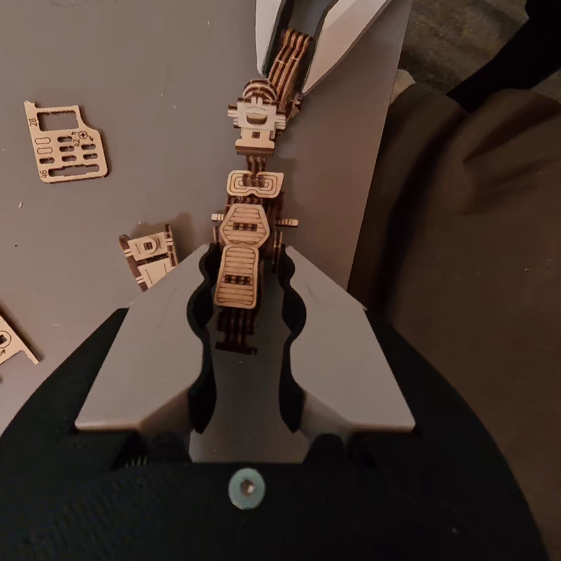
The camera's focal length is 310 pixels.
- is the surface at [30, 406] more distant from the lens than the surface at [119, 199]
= no
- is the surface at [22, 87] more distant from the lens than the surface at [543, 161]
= no
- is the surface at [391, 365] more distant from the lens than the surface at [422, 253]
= no
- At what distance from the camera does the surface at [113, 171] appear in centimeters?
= 14.1
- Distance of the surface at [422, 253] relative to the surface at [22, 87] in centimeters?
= 21.8
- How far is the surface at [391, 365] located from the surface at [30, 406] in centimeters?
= 8.2
